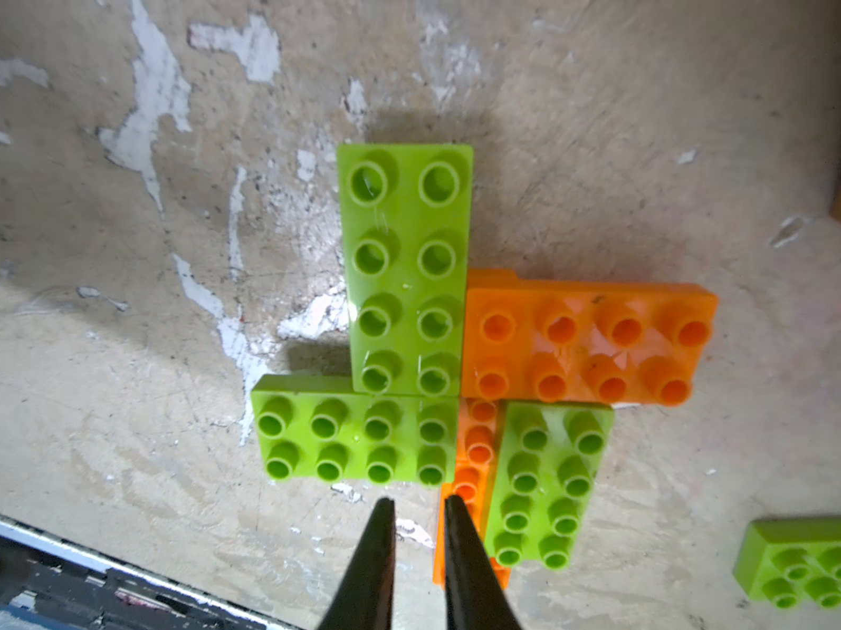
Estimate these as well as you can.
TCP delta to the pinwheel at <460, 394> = Right: 12 mm / up: 24 mm / forward: 19 mm
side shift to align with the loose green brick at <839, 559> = Right: 158 mm
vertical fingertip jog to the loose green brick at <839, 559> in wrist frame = Down: 48 mm
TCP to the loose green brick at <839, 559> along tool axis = 20 mm
